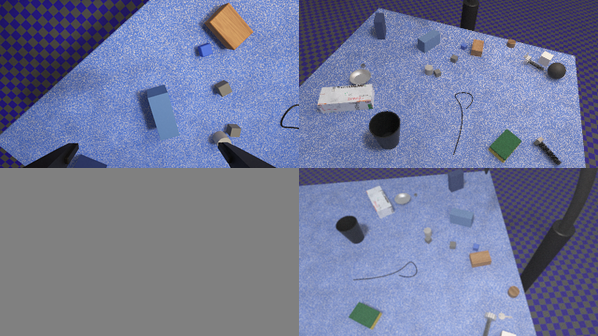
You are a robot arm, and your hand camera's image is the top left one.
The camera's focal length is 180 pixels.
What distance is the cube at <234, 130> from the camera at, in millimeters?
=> Approx. 415 mm.
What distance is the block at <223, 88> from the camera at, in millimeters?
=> Approx. 386 mm.
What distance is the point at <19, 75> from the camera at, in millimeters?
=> Approx. 1058 mm.
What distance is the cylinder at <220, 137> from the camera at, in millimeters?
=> Approx. 414 mm.
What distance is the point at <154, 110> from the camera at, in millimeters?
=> Approx. 358 mm.
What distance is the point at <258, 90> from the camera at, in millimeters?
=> Approx. 415 mm.
